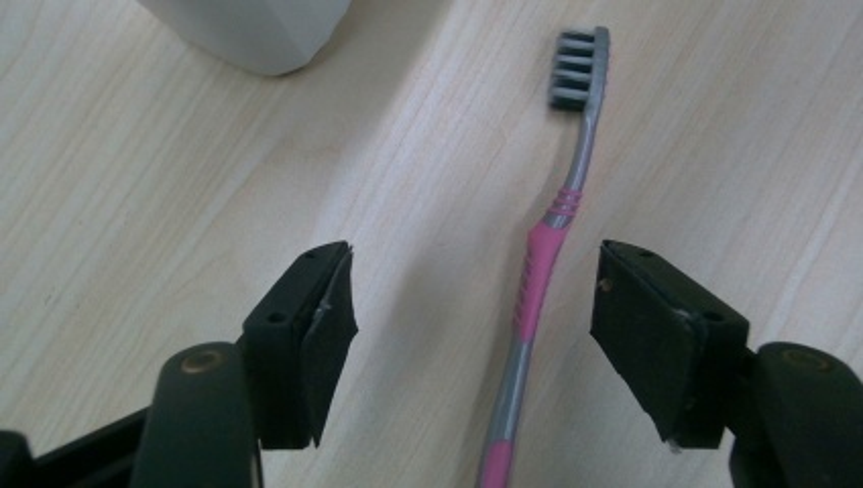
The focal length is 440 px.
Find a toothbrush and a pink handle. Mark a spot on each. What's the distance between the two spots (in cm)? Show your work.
Toothbrush: pixel (577, 88), depth ≈ 14.9 cm
Pink handle: pixel (546, 238), depth ≈ 14.0 cm
Offset across the image ≈ 5.3 cm
Depth offset = 14.9 - 14.0 = 0.9 cm
Total distance = √(offset across the image² + depth offset²) = √(5.3² + 0.9²) = 5.4 cm
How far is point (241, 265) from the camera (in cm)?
15.4
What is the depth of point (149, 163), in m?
0.157
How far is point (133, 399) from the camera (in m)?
0.153
